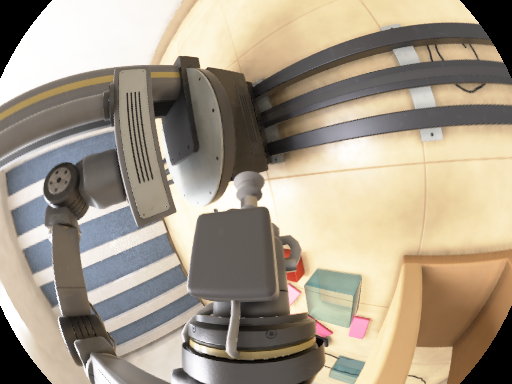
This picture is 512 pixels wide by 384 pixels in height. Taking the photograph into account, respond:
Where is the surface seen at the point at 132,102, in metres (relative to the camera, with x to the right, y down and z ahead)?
(-0.223, -0.161, 0.216)

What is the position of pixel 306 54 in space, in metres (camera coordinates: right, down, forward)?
(0.145, -0.394, 0.356)

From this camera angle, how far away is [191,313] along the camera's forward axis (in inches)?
86.34

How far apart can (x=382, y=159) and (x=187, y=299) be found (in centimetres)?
309.3

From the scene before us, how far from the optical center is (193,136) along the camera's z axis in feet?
1.249

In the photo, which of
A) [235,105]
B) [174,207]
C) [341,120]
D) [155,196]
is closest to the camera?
[155,196]

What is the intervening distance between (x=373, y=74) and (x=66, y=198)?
28.47 inches

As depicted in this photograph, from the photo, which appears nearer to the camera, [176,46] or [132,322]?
[176,46]

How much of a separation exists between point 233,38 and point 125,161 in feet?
2.172

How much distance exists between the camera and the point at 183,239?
1.737 m

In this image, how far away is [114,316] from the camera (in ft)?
4.492

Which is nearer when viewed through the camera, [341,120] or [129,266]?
[341,120]

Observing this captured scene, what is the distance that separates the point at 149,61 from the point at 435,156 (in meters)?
1.945

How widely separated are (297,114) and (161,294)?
2.837 metres

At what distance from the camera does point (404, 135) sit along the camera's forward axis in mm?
267

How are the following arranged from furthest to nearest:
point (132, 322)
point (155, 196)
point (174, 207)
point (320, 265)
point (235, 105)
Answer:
point (132, 322) > point (320, 265) > point (235, 105) > point (174, 207) > point (155, 196)

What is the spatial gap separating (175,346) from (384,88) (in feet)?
11.299

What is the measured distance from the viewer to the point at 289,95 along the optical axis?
1.460 ft

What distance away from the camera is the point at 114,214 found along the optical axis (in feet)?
5.504

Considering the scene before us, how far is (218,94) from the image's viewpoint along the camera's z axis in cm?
31.2

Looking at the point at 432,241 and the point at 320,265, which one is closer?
the point at 432,241

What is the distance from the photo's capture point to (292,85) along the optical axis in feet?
1.397

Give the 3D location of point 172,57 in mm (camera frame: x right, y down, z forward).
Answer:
(-631, -1016, 876)
